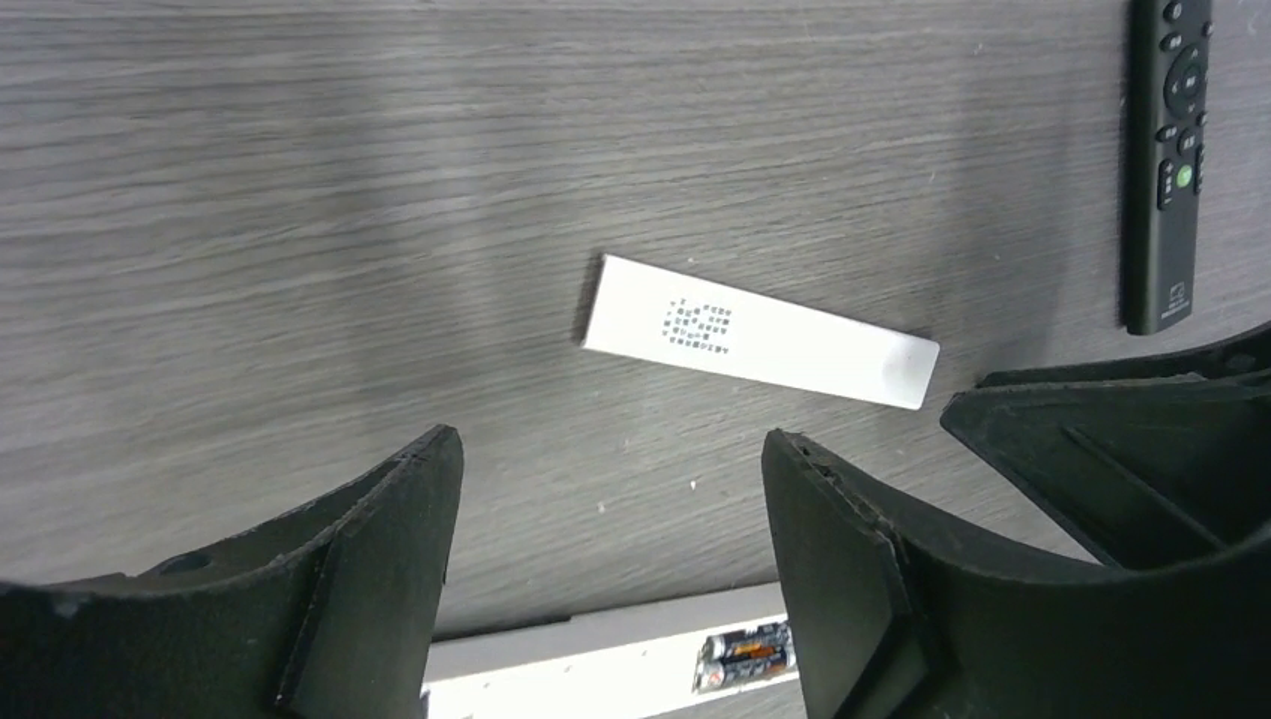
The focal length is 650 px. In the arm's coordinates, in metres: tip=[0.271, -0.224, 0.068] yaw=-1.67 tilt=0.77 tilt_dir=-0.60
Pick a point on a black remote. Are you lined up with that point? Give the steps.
Black remote: at (1171, 29)
Spot straight below the gripper: (549, 387)
Gap right in the picture ≈ 0.262 m
Gap up in the picture ≈ 0.126 m
Picture right, in the arm's axes = (cos(yaw), sin(yaw)) = (cos(-1.67), sin(-1.67)) = (-0.099, -0.995)
Picture up, in the arm's axes = (-sin(yaw), cos(yaw)) = (0.995, -0.099)
Move = gap right * picture right + gap up * picture up = 0.262 * (-0.099, -0.995) + 0.126 * (0.995, -0.099) = (0.099, -0.273) m
Target = tip + move = (0.271, -0.224) + (0.099, -0.273) = (0.370, -0.497) m
Distance to move = sqrt(0.099^2 + (-0.273)^2) = 0.290 m
Lined up (within 0.02 m)? 0.290 >= 0.02, so no
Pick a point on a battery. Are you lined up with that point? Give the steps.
Battery: at (739, 643)
Spot straight below the gripper: (549, 387)
Gap right in the picture ≈ 0.061 m
Gap up in the picture ≈ -0.095 m
Picture right, in the arm's axes = (cos(yaw), sin(yaw)) = (cos(-1.67), sin(-1.67)) = (-0.099, -0.995)
Picture up, in the arm's axes = (-sin(yaw), cos(yaw)) = (0.995, -0.099)
Move = gap right * picture right + gap up * picture up = 0.061 * (-0.099, -0.995) + (-0.095) * (0.995, -0.099) = (-0.101, -0.051) m
Target = tip + move = (0.271, -0.224) + (-0.101, -0.051) = (0.170, -0.275) m
Distance to move = sqrt((-0.101)^2 + (-0.051)^2) = 0.113 m
Lined up (within 0.02 m)? 0.113 >= 0.02, so no
